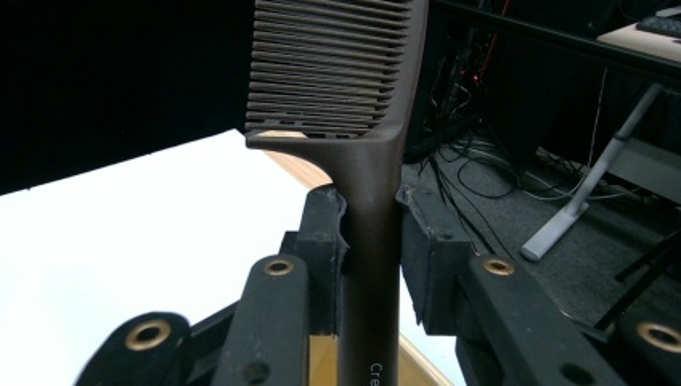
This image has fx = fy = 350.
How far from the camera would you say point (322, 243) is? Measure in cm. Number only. 7.5
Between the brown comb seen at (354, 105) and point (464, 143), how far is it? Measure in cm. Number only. 186.3
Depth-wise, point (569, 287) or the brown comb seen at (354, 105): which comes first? brown comb seen at (354, 105)
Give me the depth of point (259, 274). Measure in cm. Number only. 6.9
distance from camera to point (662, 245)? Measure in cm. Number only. 92.2
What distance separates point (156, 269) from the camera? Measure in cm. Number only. 30.8
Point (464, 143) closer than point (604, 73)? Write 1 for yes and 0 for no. 0
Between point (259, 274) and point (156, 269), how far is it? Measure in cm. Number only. 28.6
